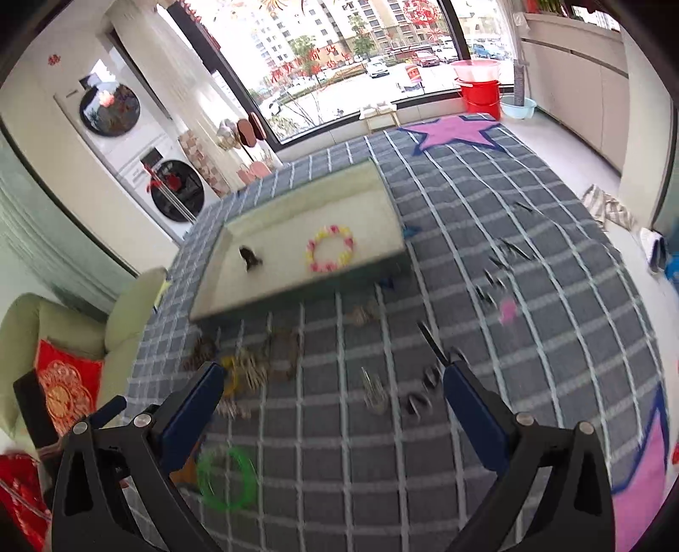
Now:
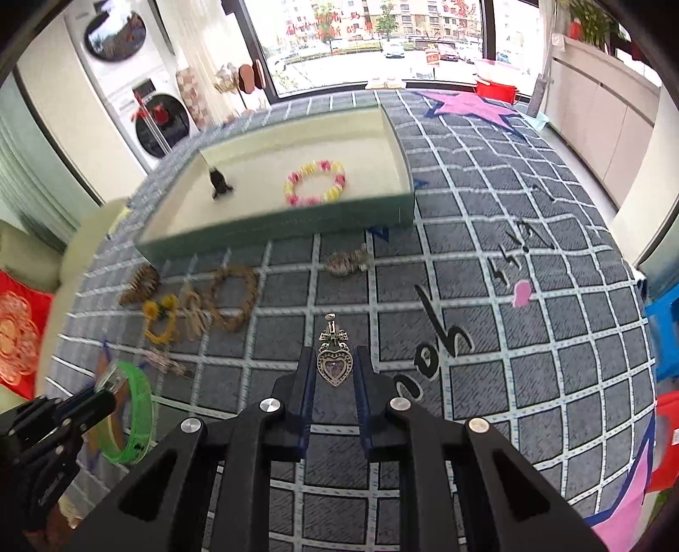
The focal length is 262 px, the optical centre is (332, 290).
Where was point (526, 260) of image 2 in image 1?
[509, 280]
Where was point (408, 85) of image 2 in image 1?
[398, 106]
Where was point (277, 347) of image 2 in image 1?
[320, 387]
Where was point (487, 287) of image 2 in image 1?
[477, 312]
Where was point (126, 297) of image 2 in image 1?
[187, 362]
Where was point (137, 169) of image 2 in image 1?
[164, 237]
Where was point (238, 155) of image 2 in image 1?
[258, 226]
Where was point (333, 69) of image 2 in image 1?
[326, 103]
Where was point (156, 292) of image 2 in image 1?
[214, 355]
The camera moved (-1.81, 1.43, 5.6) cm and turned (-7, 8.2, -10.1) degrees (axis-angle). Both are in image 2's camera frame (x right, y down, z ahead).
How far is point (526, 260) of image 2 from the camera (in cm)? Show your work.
Match in image 1: (509, 280)
Lens distortion: too large to triangulate
Depth by eye ≈ 16.3 cm
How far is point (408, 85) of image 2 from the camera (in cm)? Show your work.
Match in image 1: (398, 106)
Lens distortion: too large to triangulate
Depth by eye ≈ 142.1 cm
